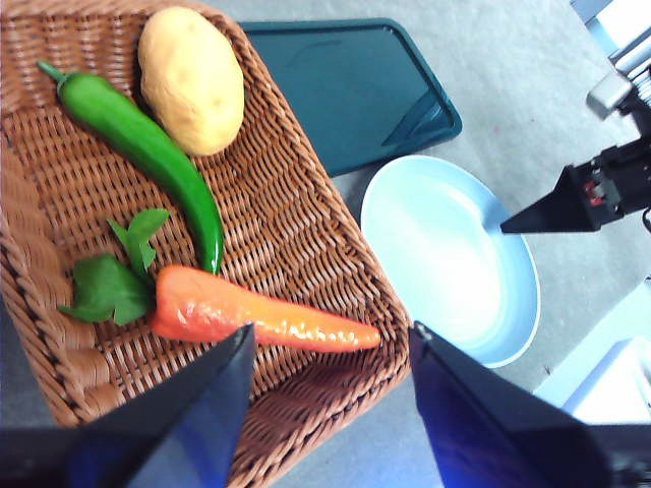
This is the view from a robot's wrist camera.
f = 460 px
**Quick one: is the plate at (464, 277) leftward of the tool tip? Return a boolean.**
False

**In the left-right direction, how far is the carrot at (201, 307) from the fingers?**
Left 72 millimetres.

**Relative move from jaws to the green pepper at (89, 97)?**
Left 148 millimetres, then up 57 millimetres, then forward 180 millimetres.

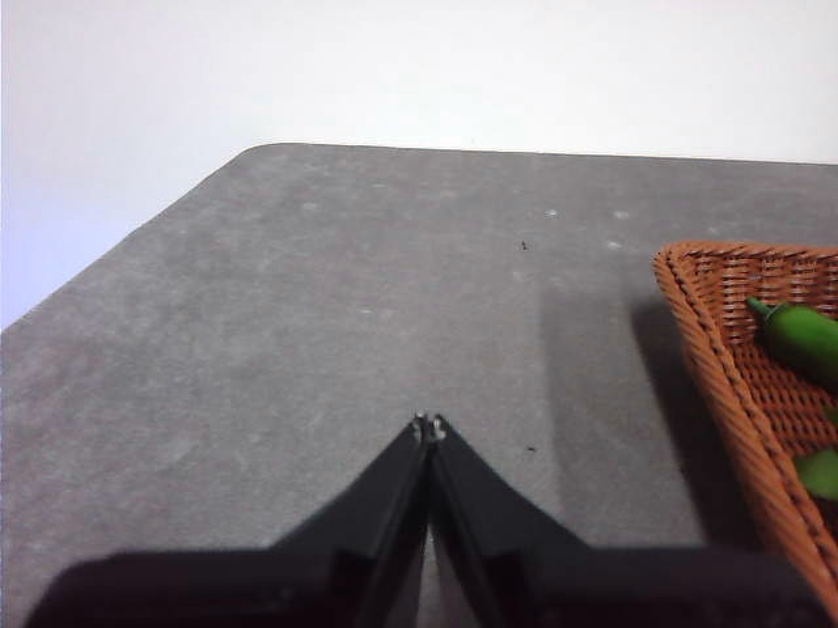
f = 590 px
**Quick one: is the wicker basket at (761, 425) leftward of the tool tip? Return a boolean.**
False

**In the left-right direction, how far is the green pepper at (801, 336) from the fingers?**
Right 204 millimetres.

